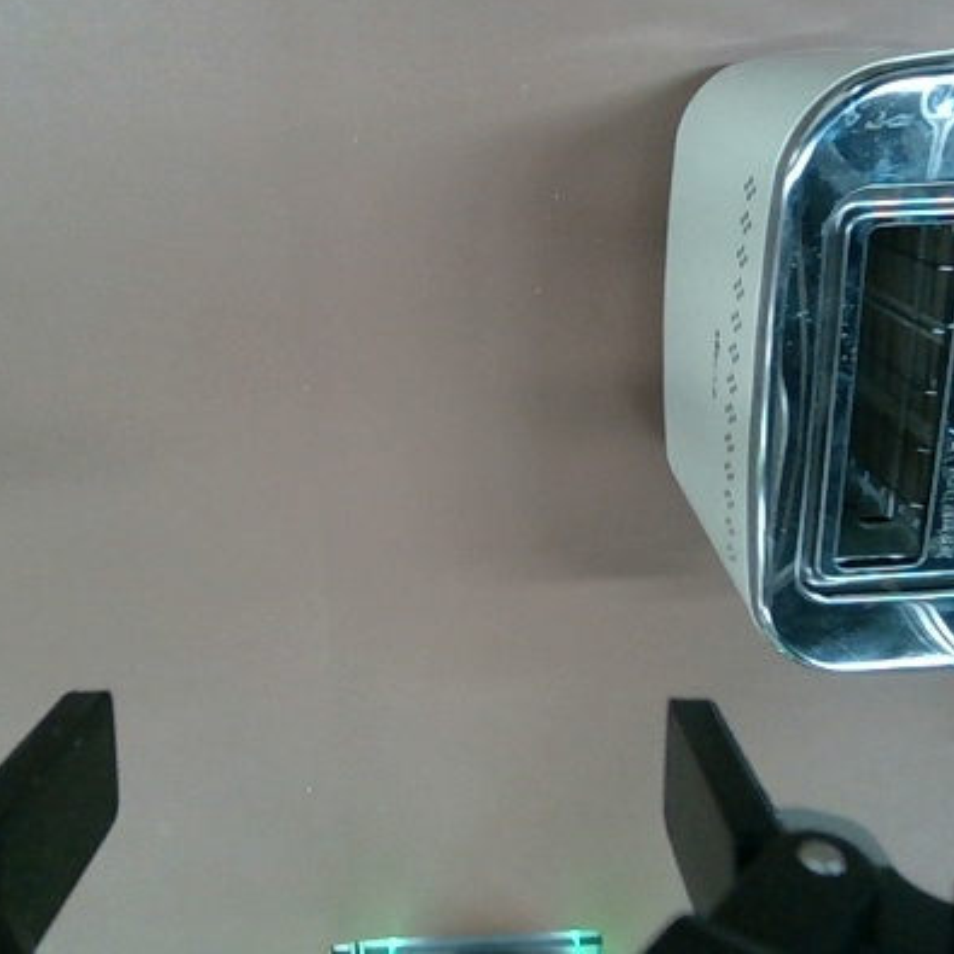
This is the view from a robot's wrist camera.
gap between jaw tips and the toaster seen at [938, 363]? About 27.6 centimeters
